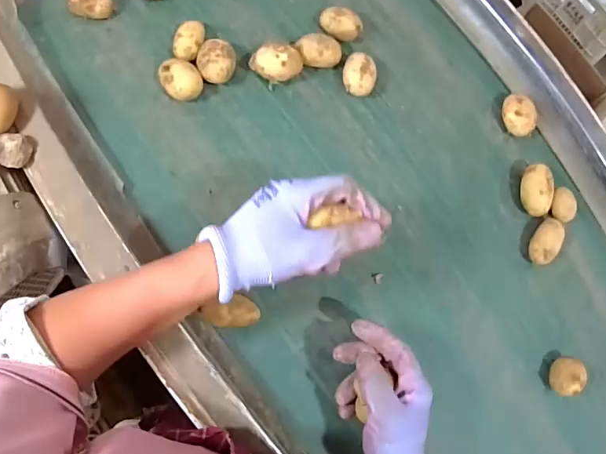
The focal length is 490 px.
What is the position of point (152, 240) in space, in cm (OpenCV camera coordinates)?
(-14.6, 1.2, 45.5)

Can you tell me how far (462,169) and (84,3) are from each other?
1.586 ft

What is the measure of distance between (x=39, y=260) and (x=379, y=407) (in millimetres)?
322

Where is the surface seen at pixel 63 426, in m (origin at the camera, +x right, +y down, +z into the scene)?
(-0.158, 0.131, 0.274)

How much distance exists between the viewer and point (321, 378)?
0.470m

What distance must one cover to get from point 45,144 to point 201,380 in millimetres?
267

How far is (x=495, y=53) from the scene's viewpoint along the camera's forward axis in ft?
1.882

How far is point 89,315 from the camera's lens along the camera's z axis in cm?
32.0

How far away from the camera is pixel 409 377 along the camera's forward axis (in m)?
0.403

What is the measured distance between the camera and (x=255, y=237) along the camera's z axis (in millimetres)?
340

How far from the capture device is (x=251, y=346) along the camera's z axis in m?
0.467

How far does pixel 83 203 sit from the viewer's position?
1.348ft

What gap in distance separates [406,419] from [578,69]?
2.835ft

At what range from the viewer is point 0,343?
0.990 feet

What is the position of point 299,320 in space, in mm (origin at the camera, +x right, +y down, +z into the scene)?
(-3, 94, 481)

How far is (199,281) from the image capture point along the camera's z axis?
34.3 centimetres
